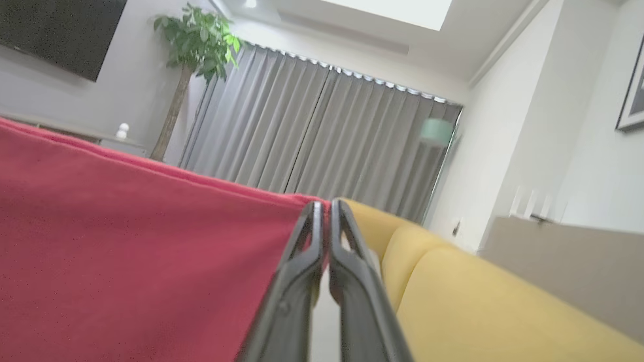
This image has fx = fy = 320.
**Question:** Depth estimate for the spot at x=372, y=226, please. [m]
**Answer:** 2.65

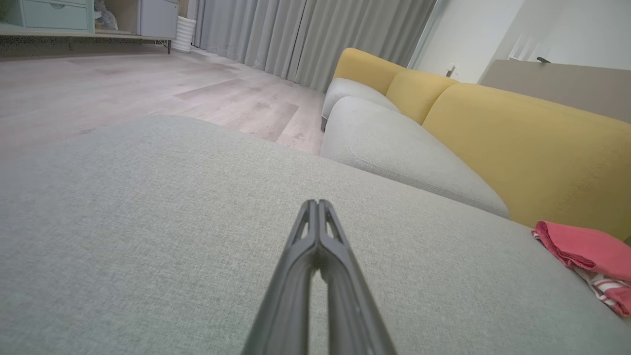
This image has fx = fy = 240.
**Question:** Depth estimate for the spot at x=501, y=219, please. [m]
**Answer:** 0.50

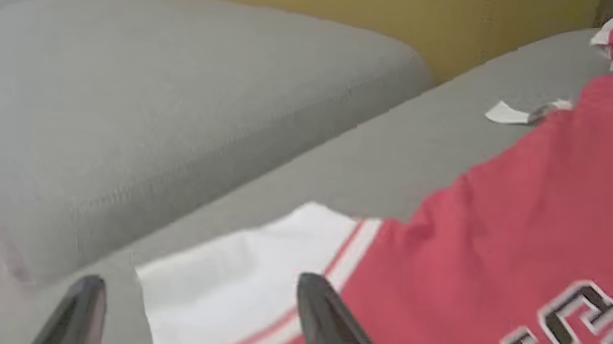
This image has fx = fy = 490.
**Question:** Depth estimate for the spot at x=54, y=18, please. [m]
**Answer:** 0.94

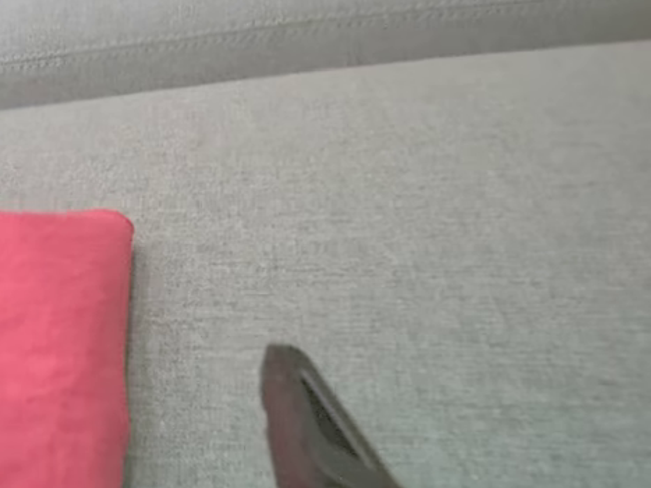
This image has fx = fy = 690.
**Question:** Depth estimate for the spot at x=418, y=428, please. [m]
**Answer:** 0.17

